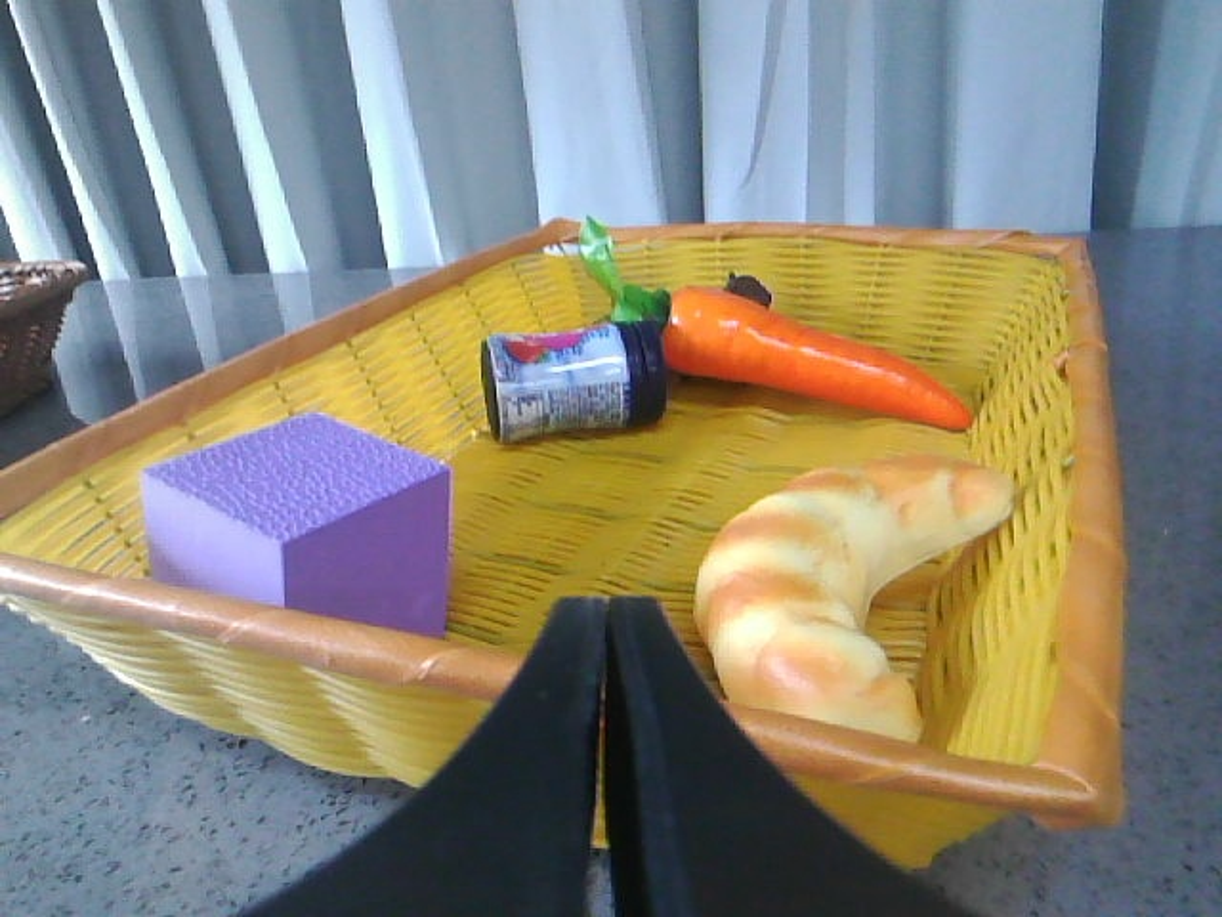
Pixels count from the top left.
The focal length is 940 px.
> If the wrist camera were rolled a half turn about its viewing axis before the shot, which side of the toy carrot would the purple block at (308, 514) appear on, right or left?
right
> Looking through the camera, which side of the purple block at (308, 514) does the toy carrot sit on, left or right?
right
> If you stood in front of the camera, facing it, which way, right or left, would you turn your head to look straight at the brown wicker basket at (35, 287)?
right
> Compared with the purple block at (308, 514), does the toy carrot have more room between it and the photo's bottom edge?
yes
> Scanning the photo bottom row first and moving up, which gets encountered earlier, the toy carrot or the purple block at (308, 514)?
the purple block
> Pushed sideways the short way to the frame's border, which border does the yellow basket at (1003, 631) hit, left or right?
right
